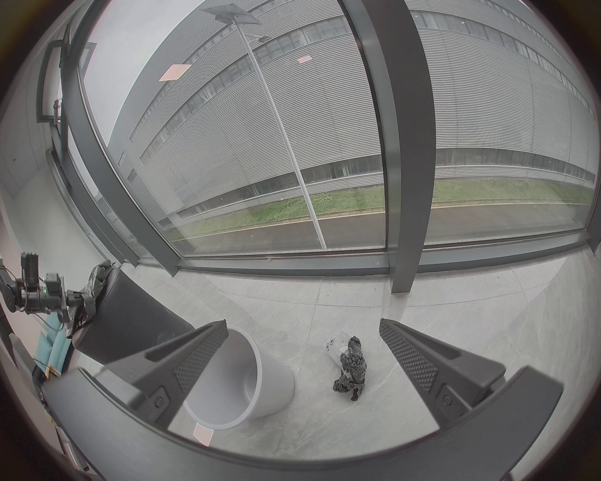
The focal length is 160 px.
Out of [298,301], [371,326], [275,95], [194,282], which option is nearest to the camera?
[275,95]

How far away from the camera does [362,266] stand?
56.8 centimetres

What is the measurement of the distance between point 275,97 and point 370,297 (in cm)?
66.6

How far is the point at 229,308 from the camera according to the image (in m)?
0.69

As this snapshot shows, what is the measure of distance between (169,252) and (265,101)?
1244 mm

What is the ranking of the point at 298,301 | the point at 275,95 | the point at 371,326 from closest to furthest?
the point at 275,95 → the point at 371,326 → the point at 298,301

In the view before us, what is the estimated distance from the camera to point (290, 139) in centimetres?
40.8

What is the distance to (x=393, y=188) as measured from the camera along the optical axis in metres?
0.33

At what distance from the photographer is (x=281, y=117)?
370 mm

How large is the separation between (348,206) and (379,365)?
0.48 meters

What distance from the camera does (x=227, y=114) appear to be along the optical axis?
15.15 inches

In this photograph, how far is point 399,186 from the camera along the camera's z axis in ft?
0.89

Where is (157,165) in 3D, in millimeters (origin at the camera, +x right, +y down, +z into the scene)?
(-674, -361, 568)

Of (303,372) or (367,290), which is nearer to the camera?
(303,372)

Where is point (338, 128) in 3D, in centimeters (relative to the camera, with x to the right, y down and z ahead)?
(9.7, -28.8, 35.8)

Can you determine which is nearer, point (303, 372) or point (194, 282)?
point (303, 372)

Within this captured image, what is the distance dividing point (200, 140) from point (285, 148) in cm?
32.0

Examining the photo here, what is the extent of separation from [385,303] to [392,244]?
7.79 inches

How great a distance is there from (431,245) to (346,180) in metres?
0.40

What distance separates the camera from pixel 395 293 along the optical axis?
489 mm

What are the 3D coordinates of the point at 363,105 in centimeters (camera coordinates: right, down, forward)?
(15.2, -32.5, 30.2)

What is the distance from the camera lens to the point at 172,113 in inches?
15.45
